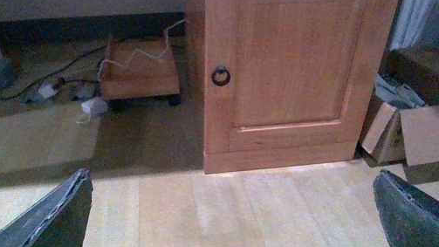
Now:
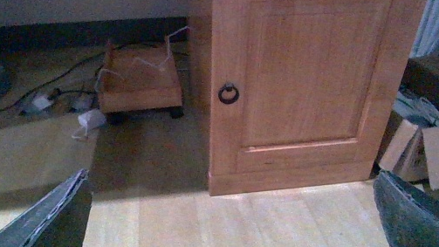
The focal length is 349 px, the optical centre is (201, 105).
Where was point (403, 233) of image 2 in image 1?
on the gripper
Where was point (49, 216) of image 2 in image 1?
on the gripper
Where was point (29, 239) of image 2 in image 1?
on the gripper
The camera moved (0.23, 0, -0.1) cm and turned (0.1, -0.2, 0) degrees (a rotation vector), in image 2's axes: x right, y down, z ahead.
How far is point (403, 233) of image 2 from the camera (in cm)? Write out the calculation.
In image 1: it moves with the camera, so can't triangulate
Depth by eye ≈ 8.7 cm
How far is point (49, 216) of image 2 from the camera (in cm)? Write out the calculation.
In image 1: it moves with the camera, so can't triangulate
Depth by eye ≈ 7.8 cm
